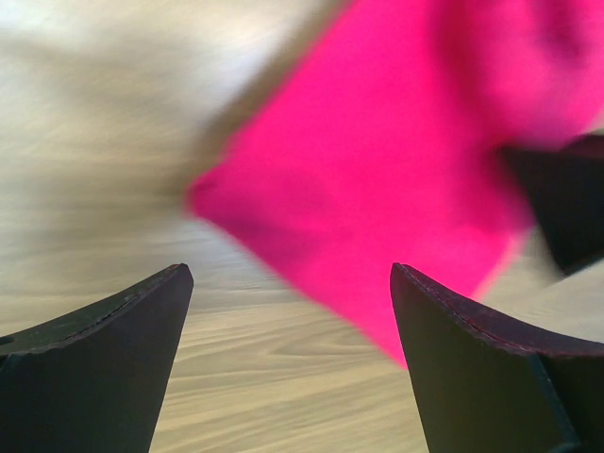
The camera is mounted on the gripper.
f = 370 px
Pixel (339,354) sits 26.3 cm from the camera.
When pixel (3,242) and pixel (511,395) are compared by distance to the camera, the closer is pixel (511,395).
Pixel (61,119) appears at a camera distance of 14.3 cm.
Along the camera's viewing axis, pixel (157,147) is 16.2 cm out.
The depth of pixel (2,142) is 13.7 cm.
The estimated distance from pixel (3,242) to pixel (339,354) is 20.4 cm.
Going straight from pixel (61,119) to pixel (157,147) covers 3.6 cm.
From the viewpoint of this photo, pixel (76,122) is 14.5 cm away.
